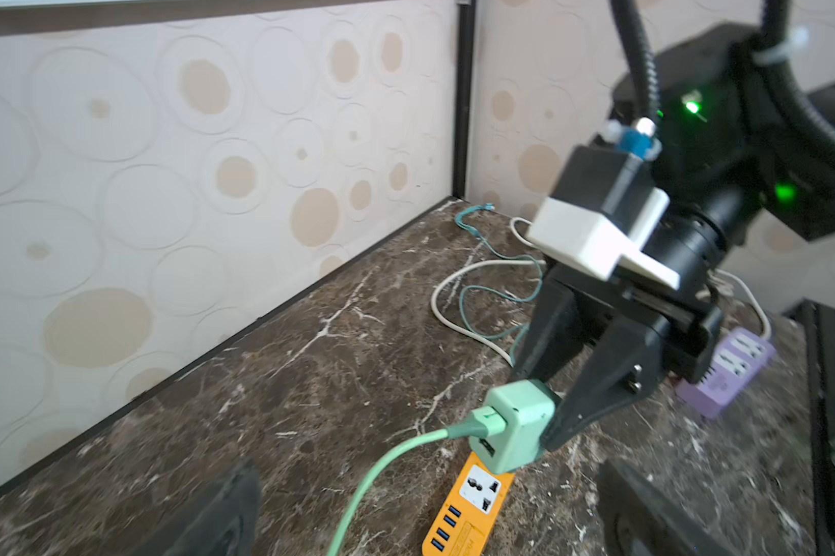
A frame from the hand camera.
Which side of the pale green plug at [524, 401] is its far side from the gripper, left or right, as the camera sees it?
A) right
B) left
A
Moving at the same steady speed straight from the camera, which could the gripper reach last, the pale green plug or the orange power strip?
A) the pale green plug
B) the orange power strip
B
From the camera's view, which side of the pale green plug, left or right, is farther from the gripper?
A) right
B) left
A
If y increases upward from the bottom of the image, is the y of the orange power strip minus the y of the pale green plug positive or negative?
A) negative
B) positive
A
